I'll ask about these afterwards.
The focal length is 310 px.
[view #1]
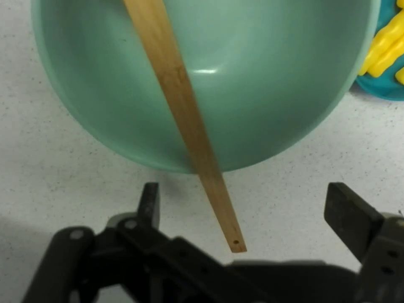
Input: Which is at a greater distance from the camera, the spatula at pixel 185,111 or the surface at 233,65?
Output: the surface at 233,65
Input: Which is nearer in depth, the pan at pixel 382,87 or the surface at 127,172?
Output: the pan at pixel 382,87
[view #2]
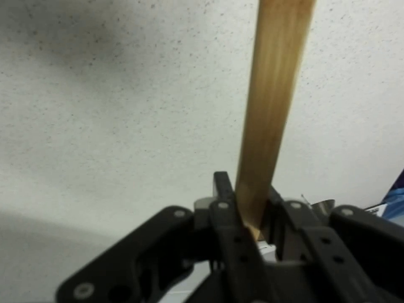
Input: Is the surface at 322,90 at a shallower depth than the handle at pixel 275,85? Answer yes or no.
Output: no
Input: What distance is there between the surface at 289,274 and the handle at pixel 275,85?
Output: 5.8 centimeters
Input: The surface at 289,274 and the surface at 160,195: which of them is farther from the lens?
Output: the surface at 160,195
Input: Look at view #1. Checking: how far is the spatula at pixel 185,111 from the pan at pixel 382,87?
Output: 18.7 centimeters
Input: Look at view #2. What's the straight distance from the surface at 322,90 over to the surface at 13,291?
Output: 45.2 centimeters
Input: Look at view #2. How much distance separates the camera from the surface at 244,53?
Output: 25.4 centimeters
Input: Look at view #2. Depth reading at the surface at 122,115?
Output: 27.8 centimeters
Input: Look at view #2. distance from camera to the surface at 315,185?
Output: 65.9 centimeters
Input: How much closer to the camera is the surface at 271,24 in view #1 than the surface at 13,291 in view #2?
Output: 17.6 centimeters
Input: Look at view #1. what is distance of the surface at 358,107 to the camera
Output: 28.4 centimeters
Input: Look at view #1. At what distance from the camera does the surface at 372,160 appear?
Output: 32.1 centimeters
